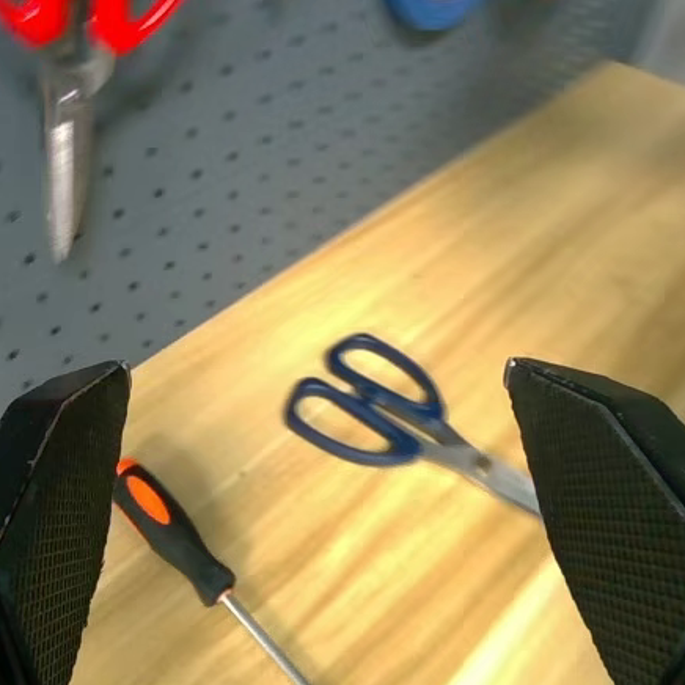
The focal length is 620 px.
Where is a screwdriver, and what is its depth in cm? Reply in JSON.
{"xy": [172, 530], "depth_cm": 29.3}
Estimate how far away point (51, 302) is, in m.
0.31
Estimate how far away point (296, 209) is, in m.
0.40
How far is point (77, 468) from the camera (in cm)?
7.8
